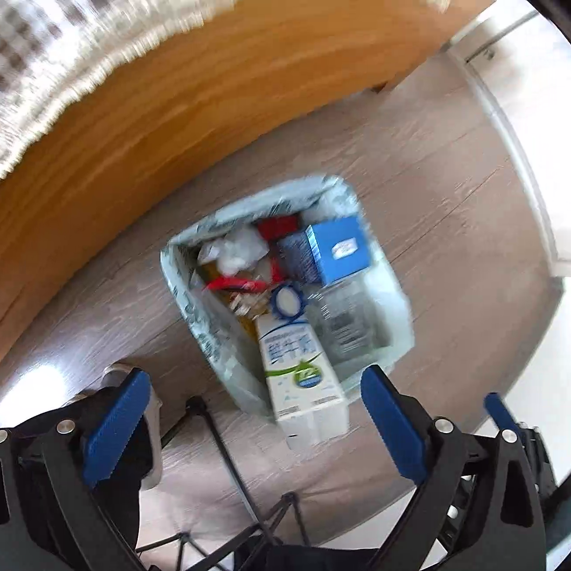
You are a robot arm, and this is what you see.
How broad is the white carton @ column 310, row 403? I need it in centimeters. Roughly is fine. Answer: About 7 centimeters
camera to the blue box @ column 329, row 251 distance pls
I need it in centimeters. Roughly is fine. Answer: About 25 centimeters
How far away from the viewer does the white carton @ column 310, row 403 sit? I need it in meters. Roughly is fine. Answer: About 0.25 meters
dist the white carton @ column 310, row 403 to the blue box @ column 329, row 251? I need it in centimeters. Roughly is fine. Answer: About 15 centimeters
